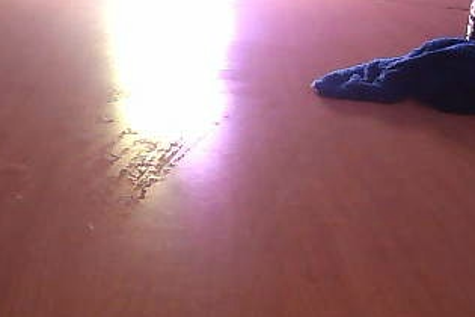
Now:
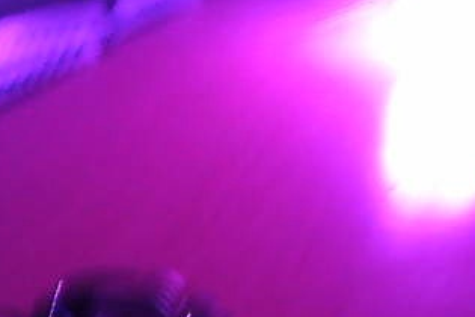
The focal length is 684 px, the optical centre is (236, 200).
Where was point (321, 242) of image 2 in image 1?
[35, 87]
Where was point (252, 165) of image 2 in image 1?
out of view
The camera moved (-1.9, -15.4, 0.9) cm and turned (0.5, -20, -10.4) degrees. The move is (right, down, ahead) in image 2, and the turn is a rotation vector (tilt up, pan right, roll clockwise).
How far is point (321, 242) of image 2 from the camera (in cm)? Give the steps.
In image 1: (35, 87)
Lens distortion: small
Without the rotation = (35, 87) rotated by (-0.5, 20, 10.4) degrees = (300, 85)
Parallax in y = 85 - 242 = -157 px
Pixels from centre = 85 - 200 = -115 px
Depth = (focal length × move down - pixels from centre × move ahead) / parallax = (684 × (-15.4) - (-115) × 0.9) / (-157) = (-10533.6 - (-103.5)) / (-157) = -10430.1 / (-157) = 66.4 cm
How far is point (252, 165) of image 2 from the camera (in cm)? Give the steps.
In image 1: out of view, so can't triangulate
Estimated depth ≈ 82.3 cm
